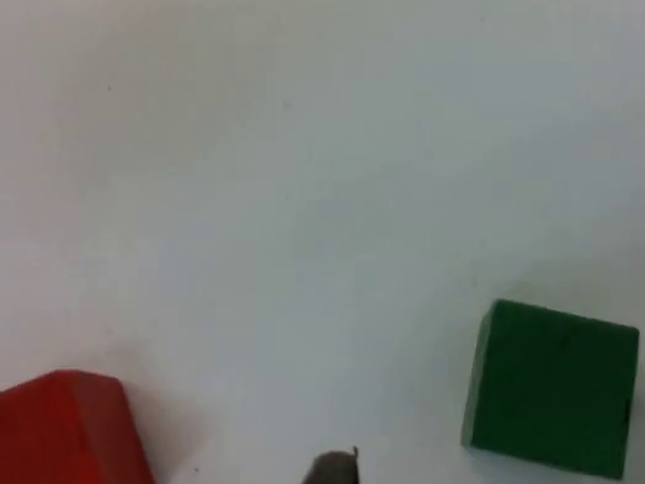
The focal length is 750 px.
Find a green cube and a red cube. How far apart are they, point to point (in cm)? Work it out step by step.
Green cube: at (554, 371), depth ≈ 24.3 cm
Red cube: at (75, 468), depth ≈ 23.9 cm
Difference in the image plane ≈ 15.6 cm
Depth difference = 24.3 - 23.9 = 0.4 cm
Straight-line distance = √(difference in the image plane² + depth difference²) = √(15.6² + 0.4²) = 15.6 cm
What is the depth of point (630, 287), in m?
0.299
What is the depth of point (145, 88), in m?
0.320
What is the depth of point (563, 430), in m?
0.238
